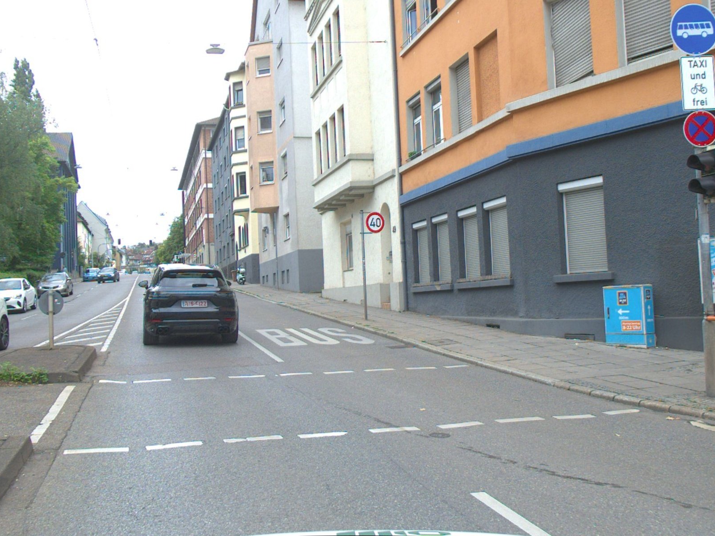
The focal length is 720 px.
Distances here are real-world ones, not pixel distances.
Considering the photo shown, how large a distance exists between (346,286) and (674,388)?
20.4 m

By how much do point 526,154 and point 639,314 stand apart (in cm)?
411

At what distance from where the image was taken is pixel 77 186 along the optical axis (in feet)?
218

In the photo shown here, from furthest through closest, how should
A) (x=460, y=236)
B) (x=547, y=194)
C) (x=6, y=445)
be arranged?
1. (x=460, y=236)
2. (x=547, y=194)
3. (x=6, y=445)

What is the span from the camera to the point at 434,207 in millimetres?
20137

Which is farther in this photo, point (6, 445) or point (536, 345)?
point (536, 345)

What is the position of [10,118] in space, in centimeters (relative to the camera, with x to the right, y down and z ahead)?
(-2625, -1080, 5451)

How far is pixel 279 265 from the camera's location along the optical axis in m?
41.7

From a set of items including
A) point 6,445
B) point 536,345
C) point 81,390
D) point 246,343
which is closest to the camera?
point 6,445

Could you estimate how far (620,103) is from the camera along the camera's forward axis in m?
13.4

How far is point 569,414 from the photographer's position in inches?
318

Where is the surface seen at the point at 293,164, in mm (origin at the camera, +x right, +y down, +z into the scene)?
(-3336, -5138, 37418)

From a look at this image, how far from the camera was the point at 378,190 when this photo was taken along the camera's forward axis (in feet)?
80.5

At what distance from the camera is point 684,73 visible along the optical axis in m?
8.61

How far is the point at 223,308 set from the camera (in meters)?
14.4

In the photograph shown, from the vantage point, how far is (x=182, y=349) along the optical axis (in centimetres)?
1451

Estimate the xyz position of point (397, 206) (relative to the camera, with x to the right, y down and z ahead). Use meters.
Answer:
(1.24, -1.85, 22.68)

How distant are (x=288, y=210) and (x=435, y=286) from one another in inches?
790

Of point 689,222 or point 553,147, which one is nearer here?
point 689,222

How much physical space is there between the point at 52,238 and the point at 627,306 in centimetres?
6316

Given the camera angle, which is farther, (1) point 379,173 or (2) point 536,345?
(1) point 379,173

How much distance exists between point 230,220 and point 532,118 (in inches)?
2056

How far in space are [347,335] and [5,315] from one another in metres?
7.52
